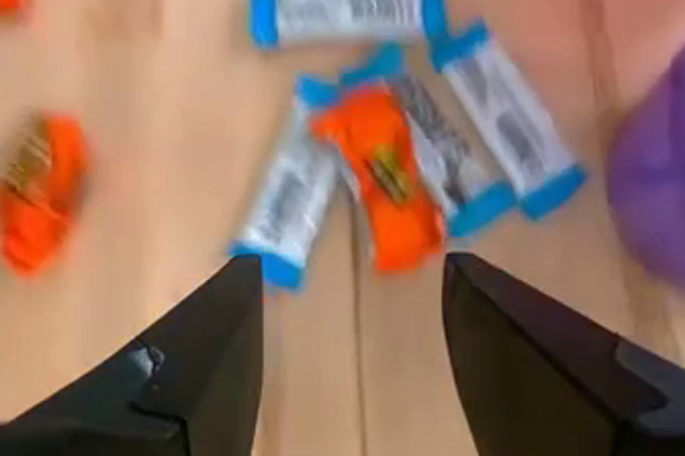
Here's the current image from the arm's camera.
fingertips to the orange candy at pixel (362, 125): 19.2 centimetres
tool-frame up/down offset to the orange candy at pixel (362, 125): down by 2.7 centimetres
